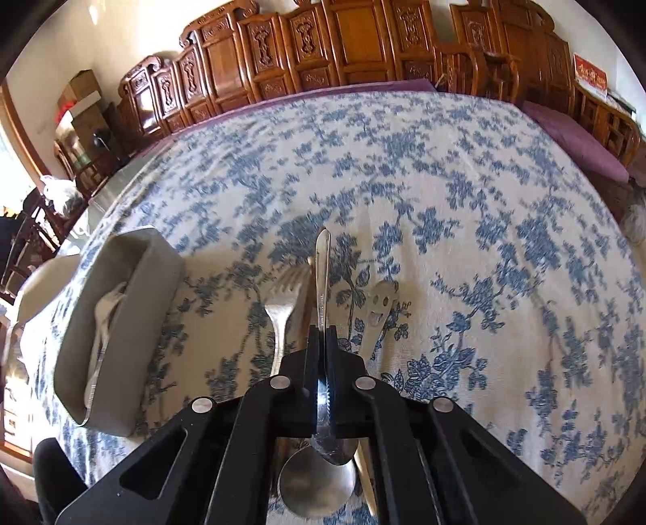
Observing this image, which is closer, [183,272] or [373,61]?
[183,272]

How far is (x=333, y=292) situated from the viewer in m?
0.184

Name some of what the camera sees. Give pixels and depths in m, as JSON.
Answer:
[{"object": "smiley-face utensil", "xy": [380, 307], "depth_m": 0.169}, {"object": "metal fork", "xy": [281, 311], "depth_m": 0.164}, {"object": "metal spoon", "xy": [322, 263], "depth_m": 0.155}, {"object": "tray", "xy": [154, 279], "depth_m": 0.191}]

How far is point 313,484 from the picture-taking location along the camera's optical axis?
0.333 ft

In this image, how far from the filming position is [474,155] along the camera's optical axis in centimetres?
25.1

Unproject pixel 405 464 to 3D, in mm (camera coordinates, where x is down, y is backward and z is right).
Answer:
(46, -44, 20)

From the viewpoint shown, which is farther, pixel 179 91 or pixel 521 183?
pixel 179 91

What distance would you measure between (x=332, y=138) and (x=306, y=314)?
280 mm

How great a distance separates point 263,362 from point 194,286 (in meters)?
0.112

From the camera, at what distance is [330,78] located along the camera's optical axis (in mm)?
898

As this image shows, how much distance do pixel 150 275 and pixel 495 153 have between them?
1.402 ft

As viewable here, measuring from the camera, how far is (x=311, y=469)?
10.4 cm

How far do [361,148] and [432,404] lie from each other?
1.020 ft

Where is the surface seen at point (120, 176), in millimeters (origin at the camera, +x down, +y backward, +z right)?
(-349, -629, -730)

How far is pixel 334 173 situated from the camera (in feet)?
0.898

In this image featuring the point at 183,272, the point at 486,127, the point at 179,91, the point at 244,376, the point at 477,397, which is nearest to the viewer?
the point at 477,397

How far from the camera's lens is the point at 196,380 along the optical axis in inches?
6.42

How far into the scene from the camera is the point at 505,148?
0.254m
